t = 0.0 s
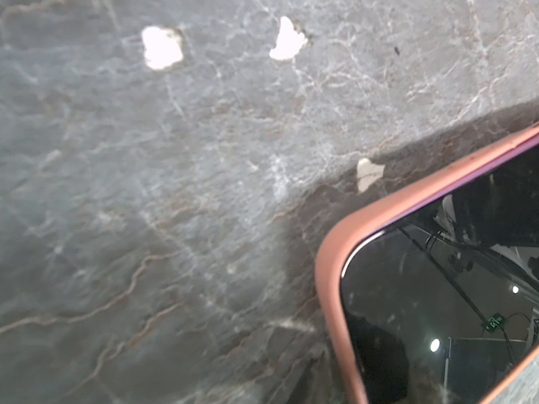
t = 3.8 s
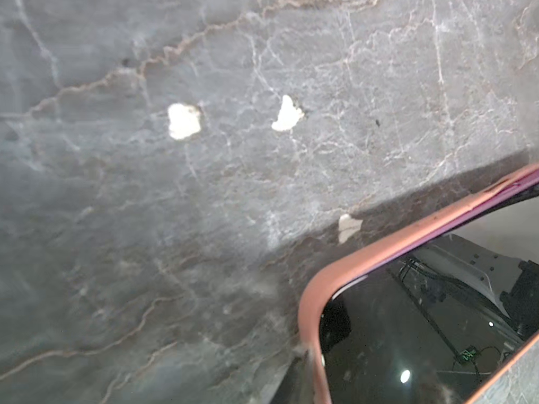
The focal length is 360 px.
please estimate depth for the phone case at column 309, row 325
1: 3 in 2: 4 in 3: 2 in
2
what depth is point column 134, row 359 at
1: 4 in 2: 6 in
1
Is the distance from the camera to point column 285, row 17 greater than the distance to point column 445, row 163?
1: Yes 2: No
2
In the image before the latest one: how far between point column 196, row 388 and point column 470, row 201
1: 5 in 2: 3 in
2
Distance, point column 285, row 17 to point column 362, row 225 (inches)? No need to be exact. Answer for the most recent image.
3 in
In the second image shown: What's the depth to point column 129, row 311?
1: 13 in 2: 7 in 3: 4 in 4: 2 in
3
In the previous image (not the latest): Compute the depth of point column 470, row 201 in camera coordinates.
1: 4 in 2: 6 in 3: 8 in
1
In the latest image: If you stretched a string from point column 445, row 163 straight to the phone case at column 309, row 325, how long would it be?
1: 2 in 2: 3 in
2
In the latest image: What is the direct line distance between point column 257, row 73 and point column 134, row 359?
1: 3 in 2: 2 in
1
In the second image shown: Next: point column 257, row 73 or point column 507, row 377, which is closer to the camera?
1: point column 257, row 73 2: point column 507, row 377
1
